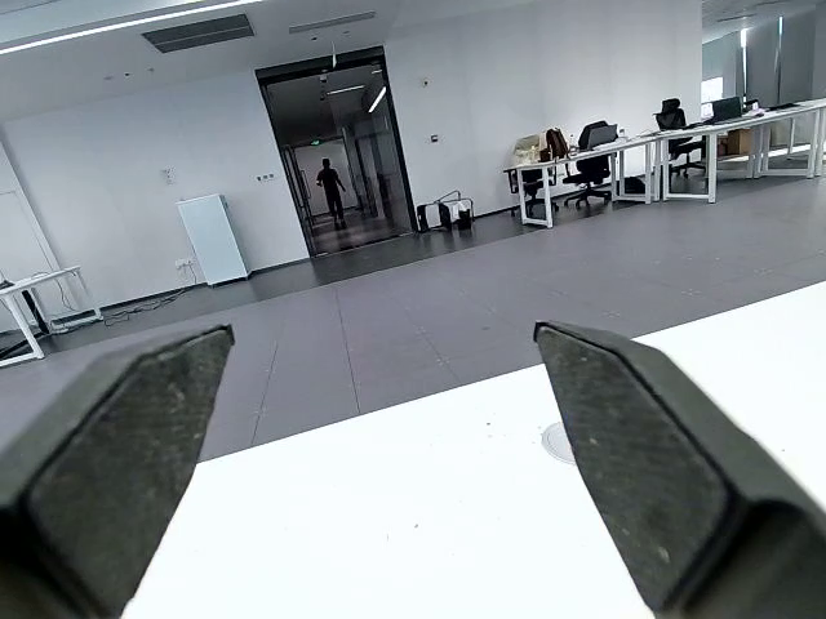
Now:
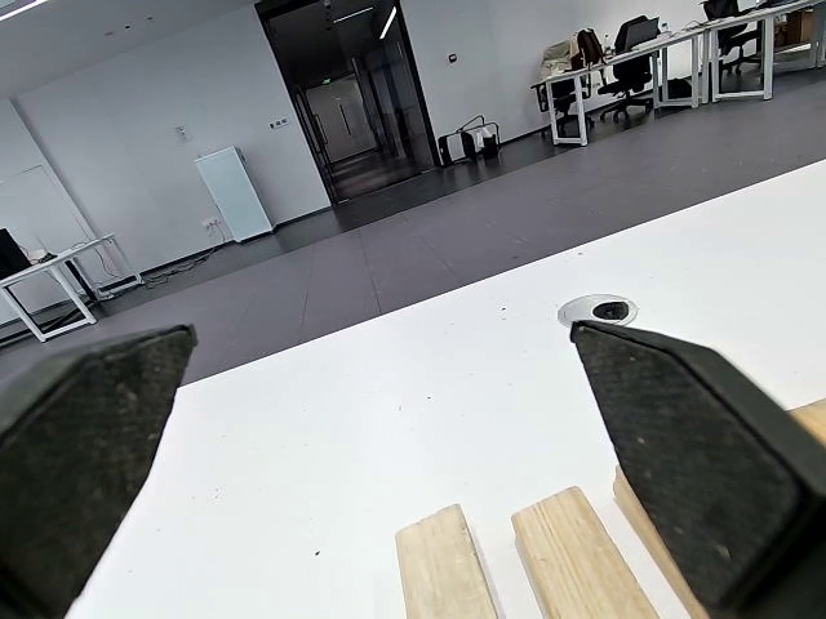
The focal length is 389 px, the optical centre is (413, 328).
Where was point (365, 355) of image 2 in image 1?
[353, 459]
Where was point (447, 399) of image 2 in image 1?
[438, 526]
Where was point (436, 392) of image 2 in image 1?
[427, 517]
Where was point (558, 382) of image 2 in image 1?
[545, 518]
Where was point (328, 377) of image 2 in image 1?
[315, 483]
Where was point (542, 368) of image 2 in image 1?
[529, 499]
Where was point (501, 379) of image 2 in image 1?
[490, 508]
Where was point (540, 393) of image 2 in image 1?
[529, 531]
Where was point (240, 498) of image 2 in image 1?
out of view
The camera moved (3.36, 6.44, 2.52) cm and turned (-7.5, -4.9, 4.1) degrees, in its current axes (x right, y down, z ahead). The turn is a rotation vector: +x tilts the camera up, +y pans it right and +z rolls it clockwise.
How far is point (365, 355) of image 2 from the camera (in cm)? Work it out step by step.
In image 1: (353, 459)
Lens distortion: small
With the camera's turn undone = (353, 459) rotated by (7.5, 4.9, -4.1) degrees = (395, 406)
Shift in y = 406 - 355 = 51 px
Pixels from centre = 406 - 328 = 78 px
Depth = (focal length * move down - pixels from centre * move ahead) / shift = (389 * 6.44 - 78 * 2.52) / 51 = (2505.16 - 196.56) / 51 = 2308.6 / 51 = 45.3 cm
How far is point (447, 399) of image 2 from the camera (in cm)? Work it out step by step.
In image 1: (438, 526)
Lens distortion: small
With the camera's turn undone = (438, 526) rotated by (7.5, 4.9, -4.1) degrees = (481, 464)
Shift in y = 464 - 399 = 65 px
Pixels from centre = 464 - 328 = 136 px
Depth = (focal length * move down - pixels from centre * move ahead) / shift = (389 * 6.44 - 136 * 2.52) / 65 = (2505.16 - 342.72) / 65 = 2162.44 / 65 = 33.3 cm
